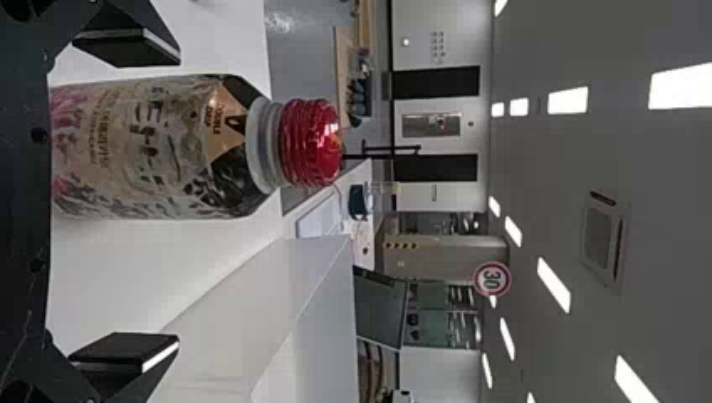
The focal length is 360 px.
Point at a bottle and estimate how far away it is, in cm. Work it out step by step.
Pixel: (178, 146)
Edges: (195, 76), (198, 218)
Size in pixels = √((198 − 195)² + (218 − 76)²) = 142 px
True size ≈ 5.9 cm
Distance = focal length × true size ÷ size in pixels = 360 × 5.9 ÷ 142 = 15.0 cm
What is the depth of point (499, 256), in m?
6.372
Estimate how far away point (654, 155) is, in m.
2.673
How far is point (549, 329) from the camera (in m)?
4.571
